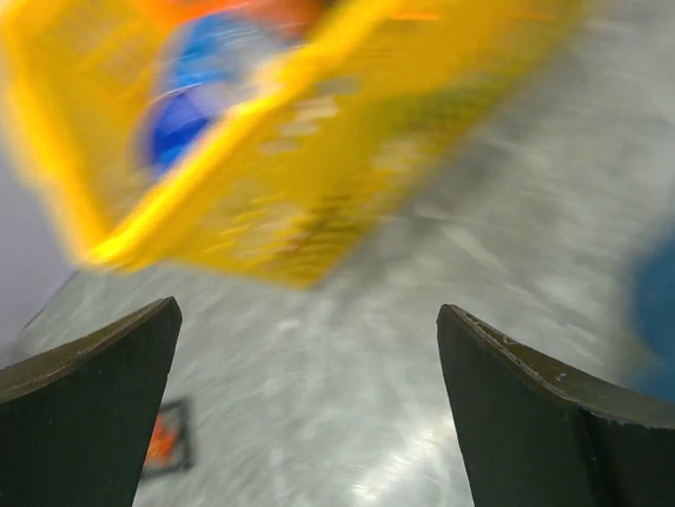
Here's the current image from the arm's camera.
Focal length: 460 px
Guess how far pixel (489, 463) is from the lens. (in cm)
That's 10.3 cm.
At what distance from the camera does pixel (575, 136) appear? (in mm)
The camera is 411 mm from pixel (575, 136).
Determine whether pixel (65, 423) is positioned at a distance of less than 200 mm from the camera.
yes
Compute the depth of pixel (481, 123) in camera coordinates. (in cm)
The camera is 43.1 cm from pixel (481, 123).
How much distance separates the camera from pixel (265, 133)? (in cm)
Around 24.7 cm.
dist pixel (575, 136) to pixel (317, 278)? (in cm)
26.5 cm
